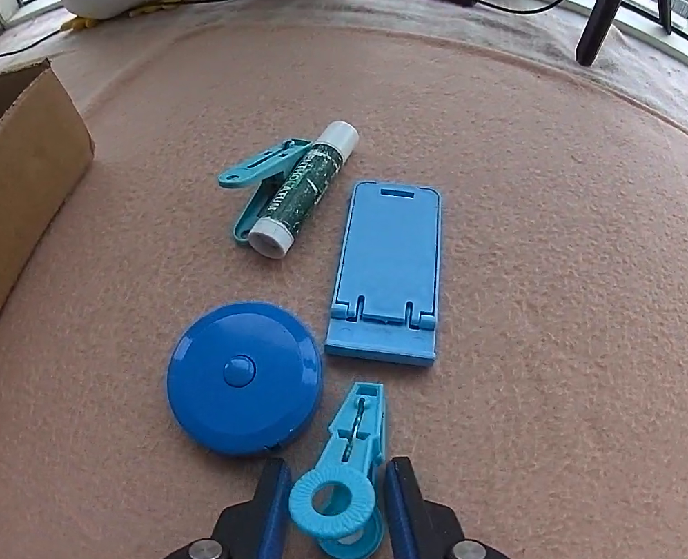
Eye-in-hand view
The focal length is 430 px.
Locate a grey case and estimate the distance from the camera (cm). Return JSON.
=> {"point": null, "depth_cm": null}
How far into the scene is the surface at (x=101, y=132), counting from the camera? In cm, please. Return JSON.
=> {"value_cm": 22}
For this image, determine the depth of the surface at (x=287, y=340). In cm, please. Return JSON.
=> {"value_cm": 13}
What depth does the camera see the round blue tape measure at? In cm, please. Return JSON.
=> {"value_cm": 12}
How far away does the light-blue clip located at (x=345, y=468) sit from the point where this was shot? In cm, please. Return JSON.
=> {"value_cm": 10}
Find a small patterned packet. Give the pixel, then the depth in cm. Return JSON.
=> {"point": null, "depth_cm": null}
